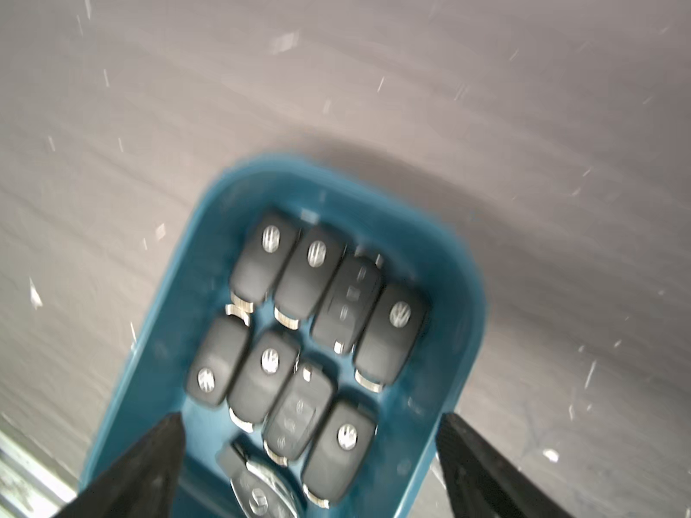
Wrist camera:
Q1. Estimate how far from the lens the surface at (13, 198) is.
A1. 24.0 cm

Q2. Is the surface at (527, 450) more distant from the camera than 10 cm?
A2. yes

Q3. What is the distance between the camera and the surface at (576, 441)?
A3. 20.4 cm

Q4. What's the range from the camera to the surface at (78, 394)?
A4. 22.6 cm

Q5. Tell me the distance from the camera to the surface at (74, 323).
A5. 23.0 cm

